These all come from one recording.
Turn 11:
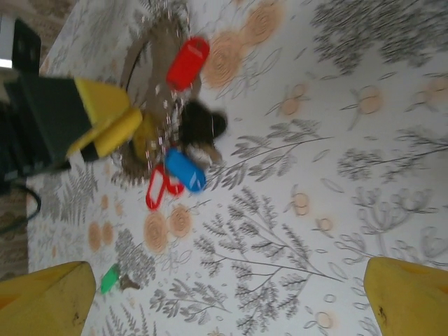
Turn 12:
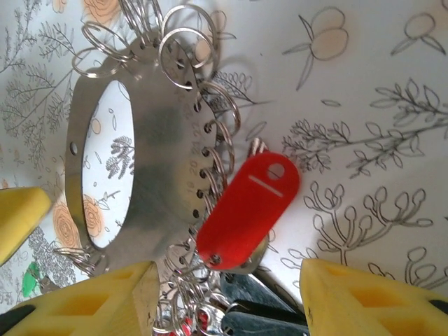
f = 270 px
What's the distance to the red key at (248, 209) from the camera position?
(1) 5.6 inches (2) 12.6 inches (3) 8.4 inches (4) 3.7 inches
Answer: 4
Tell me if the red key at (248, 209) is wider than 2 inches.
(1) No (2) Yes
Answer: 1
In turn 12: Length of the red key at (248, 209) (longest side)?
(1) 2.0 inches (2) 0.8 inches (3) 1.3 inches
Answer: 1
